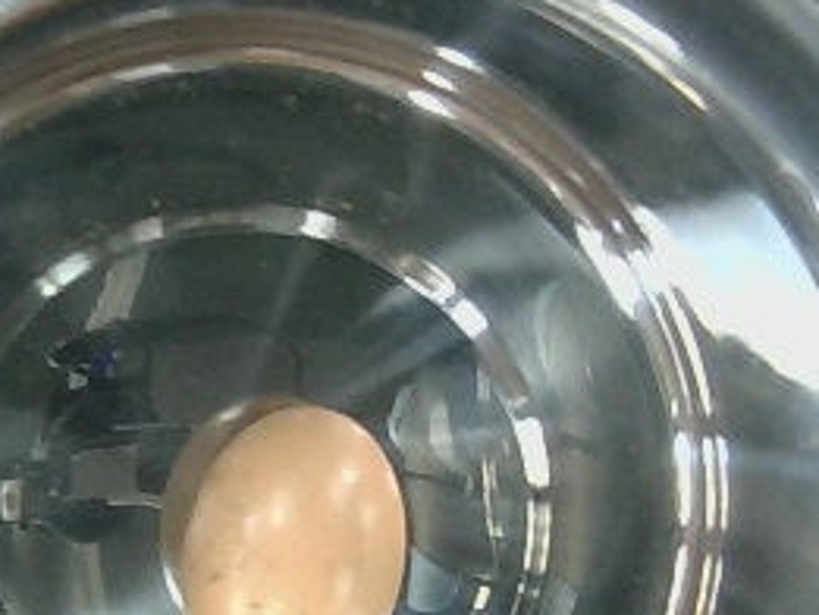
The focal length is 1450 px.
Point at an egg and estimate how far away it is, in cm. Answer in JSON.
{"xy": [287, 519], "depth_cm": 28.3}
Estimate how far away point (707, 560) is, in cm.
28.5
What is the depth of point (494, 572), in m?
0.316
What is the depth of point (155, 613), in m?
0.311
